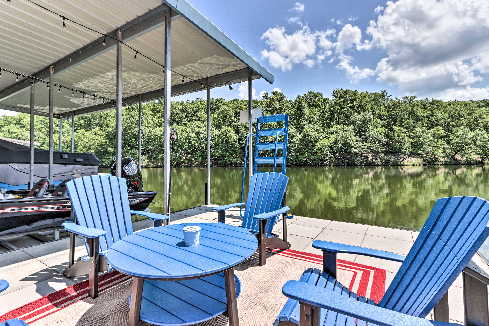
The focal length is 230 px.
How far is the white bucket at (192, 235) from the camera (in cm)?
145.7
